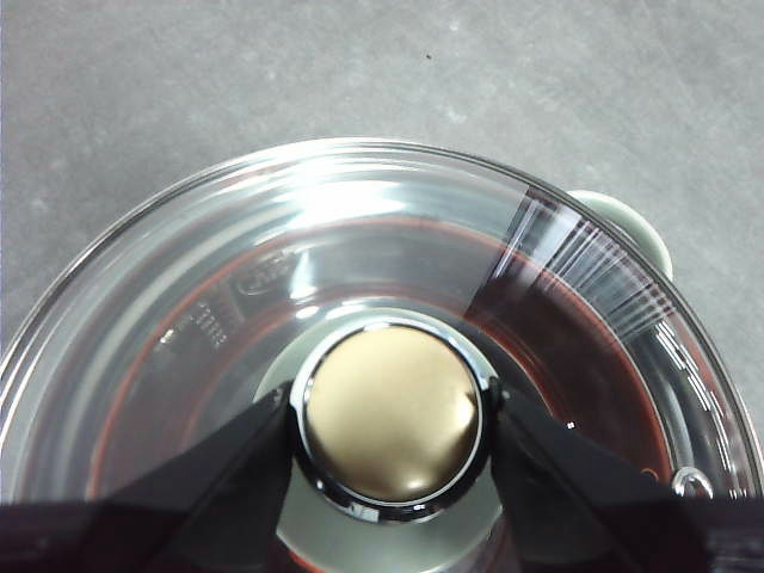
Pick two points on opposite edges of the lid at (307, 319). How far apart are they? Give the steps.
Physical span ≈ 21.2 cm
Edges: (27, 321), (693, 317)
Span in the image = √((693 − 27)² + (321 − 317)²) = 666 px
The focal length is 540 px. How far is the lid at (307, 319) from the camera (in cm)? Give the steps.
Depth = focal length × physical span ÷ span in the image = 540 × 21.2 ÷ 666 = 17.2 cm
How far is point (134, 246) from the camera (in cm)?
17.8
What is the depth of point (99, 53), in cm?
40.1
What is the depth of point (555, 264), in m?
0.194
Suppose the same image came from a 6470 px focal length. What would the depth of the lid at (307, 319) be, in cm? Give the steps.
Depth = focal length × physical span ÷ span in the image = 6470 × 21.2 ÷ 666 = 206.0 cm
